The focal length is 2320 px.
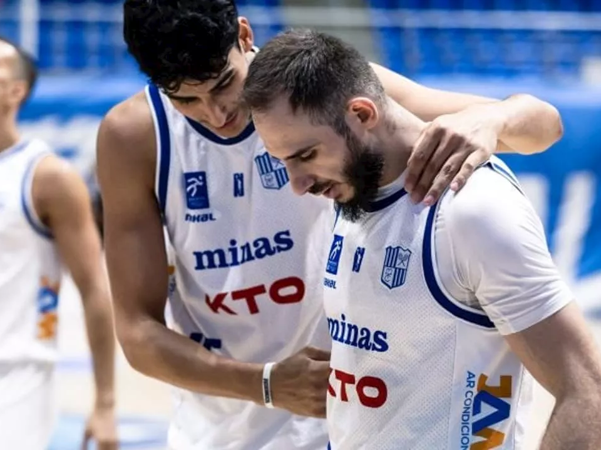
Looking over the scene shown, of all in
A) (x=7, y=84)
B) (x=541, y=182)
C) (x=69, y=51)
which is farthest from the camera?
(x=69, y=51)

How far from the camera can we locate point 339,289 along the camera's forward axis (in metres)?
5.07

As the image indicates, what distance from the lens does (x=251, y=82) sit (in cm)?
482

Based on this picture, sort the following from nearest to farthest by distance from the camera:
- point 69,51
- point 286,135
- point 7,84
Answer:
point 286,135 → point 7,84 → point 69,51

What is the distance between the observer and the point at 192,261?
6.29 metres

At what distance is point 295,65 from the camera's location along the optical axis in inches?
186

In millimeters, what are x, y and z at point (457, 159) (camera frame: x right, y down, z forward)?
(315, -132, 4641)

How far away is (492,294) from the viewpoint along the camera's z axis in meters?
4.39

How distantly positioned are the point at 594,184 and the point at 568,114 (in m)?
0.98

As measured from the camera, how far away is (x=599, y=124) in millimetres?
24057

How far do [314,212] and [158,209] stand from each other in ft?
1.45

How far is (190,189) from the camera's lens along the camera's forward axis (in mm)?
6198

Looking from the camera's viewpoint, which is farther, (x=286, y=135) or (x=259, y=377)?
(x=259, y=377)

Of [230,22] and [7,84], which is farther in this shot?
[7,84]

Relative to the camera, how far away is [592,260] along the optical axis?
24.6m

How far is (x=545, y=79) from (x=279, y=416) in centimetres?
2210

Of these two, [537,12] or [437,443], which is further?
[537,12]

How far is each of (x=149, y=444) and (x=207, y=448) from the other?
787 centimetres

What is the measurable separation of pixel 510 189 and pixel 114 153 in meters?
1.82

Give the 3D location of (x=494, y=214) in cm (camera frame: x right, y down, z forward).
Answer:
(37, -2, 438)

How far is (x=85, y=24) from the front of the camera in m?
29.1

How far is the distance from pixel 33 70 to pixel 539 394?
289cm

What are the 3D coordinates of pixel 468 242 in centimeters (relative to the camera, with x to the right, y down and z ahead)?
(32, 3, 439)
